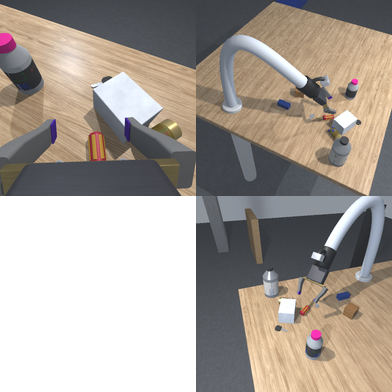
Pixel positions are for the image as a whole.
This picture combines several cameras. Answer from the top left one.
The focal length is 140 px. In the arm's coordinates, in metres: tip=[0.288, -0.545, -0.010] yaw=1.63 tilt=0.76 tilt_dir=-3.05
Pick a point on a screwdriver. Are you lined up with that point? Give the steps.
Screwdriver: at (96, 147)
Where the gripper would land, going straight down: (92, 142)
Gap right in the image ≈ 0.007 m
Gap up in the image ≈ -0.006 m
Image right, in the arm's axes = (cos(yaw), sin(yaw)) = (cos(1.63), sin(1.63)) = (-0.059, 0.998)
Image up, in the arm's axes = (-sin(yaw), cos(yaw)) = (-0.998, -0.059)
Move = gap right · image right + gap up · image up = 0.007 · (-0.059, 0.998) + (-0.006) · (-0.998, -0.059) = (0.006, 0.007) m
Target = tip + move = (0.288, -0.545) + (0.006, 0.007) = (0.294, -0.538) m
Distance to move = √(0.006² + 0.007²) = 0.009 m
Lined up (within 0.02 m)? 0.009 < 0.02, so yes
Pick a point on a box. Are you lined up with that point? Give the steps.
Box: at (123, 104)
Where the gripper would land, going straight down: (92, 142)
Gap right in the image ≈ 0.047 m
Gap up in the image ≈ 0.044 m
Image right, in the arm's axes = (cos(yaw), sin(yaw)) = (cos(1.63), sin(1.63)) = (-0.059, 0.998)
Image up, in the arm's axes = (-sin(yaw), cos(yaw)) = (-0.998, -0.059)
Move = gap right · image right + gap up · image up = 0.047 · (-0.059, 0.998) + 0.044 · (-0.998, -0.059) = (-0.047, 0.044) m
Target = tip + move = (0.288, -0.545) + (-0.047, 0.044) = (0.241, -0.501) m
Distance to move = √((-0.047)² + 0.044²) = 0.064 m
Lined up (within 0.02 m)? 0.064 ≥ 0.02, so no
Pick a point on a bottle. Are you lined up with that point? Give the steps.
Bottle: at (17, 64)
Where the gripper would land, going straight down: (92, 142)
Gap right in the image ≈ -0.112 m
Gap up in the image ≈ 0.110 m
Image right, in the arm's axes = (cos(yaw), sin(yaw)) = (cos(1.63), sin(1.63)) = (-0.059, 0.998)
Image up, in the arm's axes = (-sin(yaw), cos(yaw)) = (-0.998, -0.059)
Move = gap right · image right + gap up · image up = -0.112 · (-0.059, 0.998) + 0.110 · (-0.998, -0.059) = (-0.103, -0.118) m
Target = tip + move = (0.288, -0.545) + (-0.103, -0.118) = (0.185, -0.663) m
Distance to move = √((-0.103)² + (-0.118)²) = 0.157 m
Lined up (within 0.02 m)? 0.157 ≥ 0.02, so no
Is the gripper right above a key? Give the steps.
Key: at (103, 81)
Where the gripper would land, going straight down: (92, 142)
Gap right in the image ≈ 0.025 m
Gap up in the image ≈ 0.130 m
Image right, in the arm's axes = (cos(yaw), sin(yaw)) = (cos(1.63), sin(1.63)) = (-0.059, 0.998)
Image up, in the arm's axes = (-sin(yaw), cos(yaw)) = (-0.998, -0.059)
Move = gap right · image right + gap up · image up = 0.025 · (-0.059, 0.998) + 0.130 · (-0.998, -0.059) = (-0.131, 0.017) m
Target = tip + move = (0.288, -0.545) + (-0.131, 0.017) = (0.157, -0.528) m
Distance to move = √((-0.131)² + 0.017²) = 0.132 m
Lined up (within 0.02 m)? 0.132 ≥ 0.02, so no
